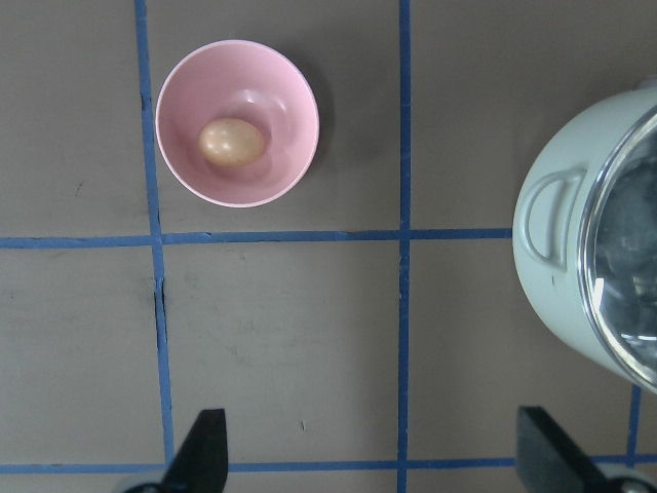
How far forward, along the gripper's axis, is the lid from the tips of the jaws? Roughly is fine.
=> 0.26 m forward.
wrist camera vertical offset from the tool axis to the lid
Roughly is fine.
=> About 0.05 m up.
what's the side-to-side gap from the fingers to the pot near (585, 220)
Roughly is fine.
=> It's 0.16 m right.
Would the pot remain out ahead of the end effector after it moves 0.09 m forward? Return a boolean.
=> true
Could you tell me how far to the left or right the lid is from the fingers? Roughly is fine.
=> Maybe 0.24 m right.
